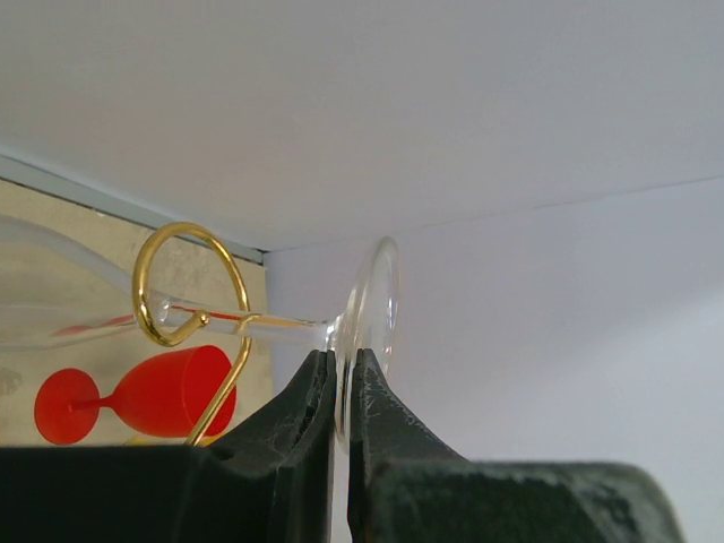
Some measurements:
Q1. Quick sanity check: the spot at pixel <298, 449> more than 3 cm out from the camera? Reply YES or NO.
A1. YES

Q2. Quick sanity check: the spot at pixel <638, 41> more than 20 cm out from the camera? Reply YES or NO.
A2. YES

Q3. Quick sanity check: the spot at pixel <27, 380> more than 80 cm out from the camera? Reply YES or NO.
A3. NO

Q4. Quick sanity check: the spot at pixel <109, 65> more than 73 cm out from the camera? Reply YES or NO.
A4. NO

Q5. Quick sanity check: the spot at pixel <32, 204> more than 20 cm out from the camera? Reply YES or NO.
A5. YES

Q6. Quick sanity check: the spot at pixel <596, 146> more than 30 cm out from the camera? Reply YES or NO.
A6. YES

